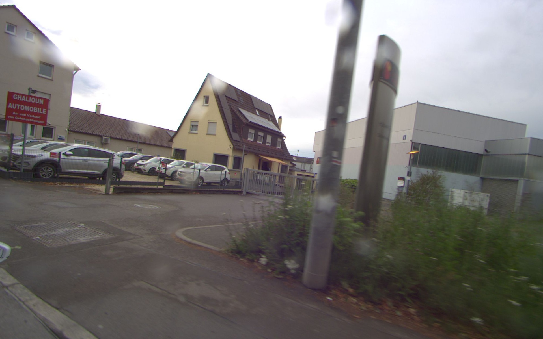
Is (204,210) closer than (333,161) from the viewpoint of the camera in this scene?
No

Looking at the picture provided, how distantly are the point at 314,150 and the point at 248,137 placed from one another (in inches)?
1712

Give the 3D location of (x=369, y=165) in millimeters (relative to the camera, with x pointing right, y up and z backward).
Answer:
(1716, 196, -4940)

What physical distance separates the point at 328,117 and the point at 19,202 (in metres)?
7.65

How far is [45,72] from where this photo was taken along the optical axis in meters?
29.8

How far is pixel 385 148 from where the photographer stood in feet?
17.0

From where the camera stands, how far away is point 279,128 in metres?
41.5

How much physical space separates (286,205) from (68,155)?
11.9 metres

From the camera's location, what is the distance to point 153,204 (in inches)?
359

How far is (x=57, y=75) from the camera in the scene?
28.4 meters

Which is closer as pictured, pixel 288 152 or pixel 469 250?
pixel 469 250

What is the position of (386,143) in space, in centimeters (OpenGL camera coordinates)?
(211, 61, -517)

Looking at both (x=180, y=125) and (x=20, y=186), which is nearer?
(x=20, y=186)

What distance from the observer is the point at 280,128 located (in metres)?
41.9

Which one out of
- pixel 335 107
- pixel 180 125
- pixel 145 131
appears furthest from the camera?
pixel 145 131

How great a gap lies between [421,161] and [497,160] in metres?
9.48

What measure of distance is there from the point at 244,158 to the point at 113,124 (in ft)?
72.6

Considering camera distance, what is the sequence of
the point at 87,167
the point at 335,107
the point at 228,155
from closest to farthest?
1. the point at 335,107
2. the point at 87,167
3. the point at 228,155

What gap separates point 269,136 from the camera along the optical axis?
109 feet

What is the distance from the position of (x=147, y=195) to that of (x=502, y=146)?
4123 cm

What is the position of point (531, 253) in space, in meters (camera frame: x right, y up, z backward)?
(3.21, -0.92, -3.46)

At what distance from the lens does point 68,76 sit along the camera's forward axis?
29184 mm

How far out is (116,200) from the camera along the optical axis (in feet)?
29.3
